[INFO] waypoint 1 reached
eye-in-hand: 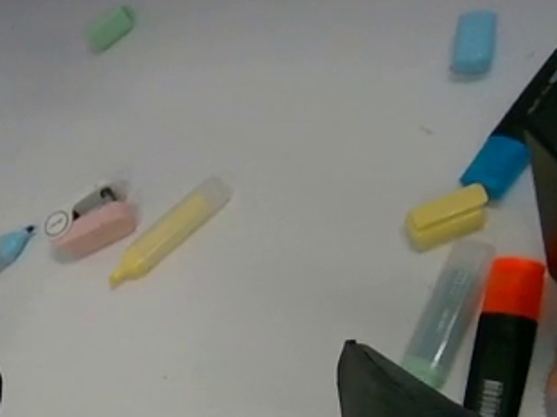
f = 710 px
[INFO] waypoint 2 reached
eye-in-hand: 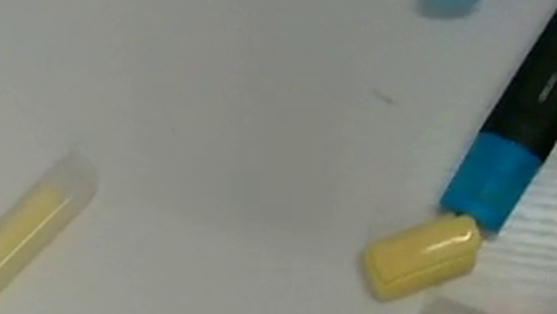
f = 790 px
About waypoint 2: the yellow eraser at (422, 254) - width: 0.9 inches.
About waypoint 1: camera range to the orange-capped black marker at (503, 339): 13.6 inches.
